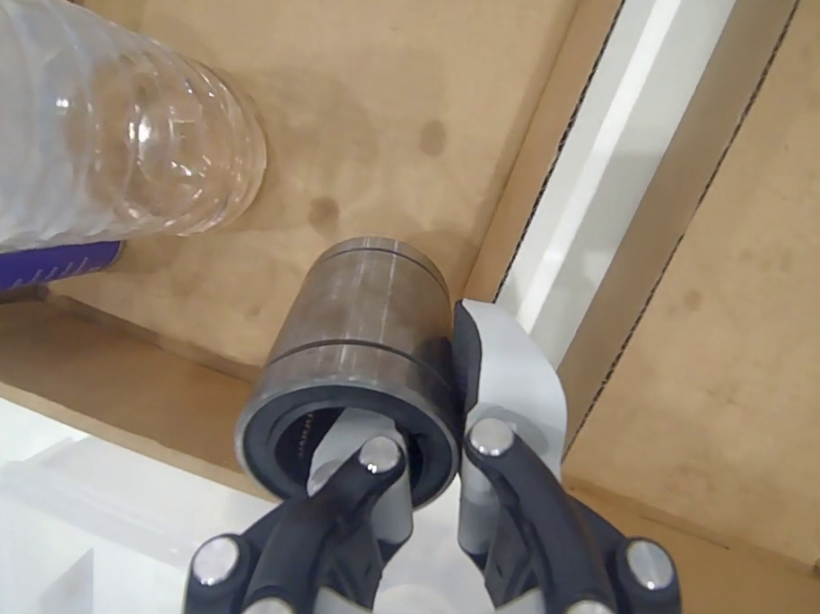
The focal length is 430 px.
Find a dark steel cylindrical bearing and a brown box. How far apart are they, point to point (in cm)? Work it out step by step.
Dark steel cylindrical bearing: at (364, 337), depth ~ 10.4 cm
Brown box: at (787, 370), depth ~ 19.7 cm
Gap in the image plane ~ 18.3 cm
Depth gap = 19.7 - 10.4 = 9.3 cm
Distance = sqrt(gap in the image plane**2 + depth gap**2) = sqrt(18.3**2 + 9.3**2) = 20.5 cm
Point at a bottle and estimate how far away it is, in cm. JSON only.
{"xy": [21, 120], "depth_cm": 7.7}
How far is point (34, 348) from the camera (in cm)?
17.1
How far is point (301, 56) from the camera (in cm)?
17.0
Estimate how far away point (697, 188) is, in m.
0.12
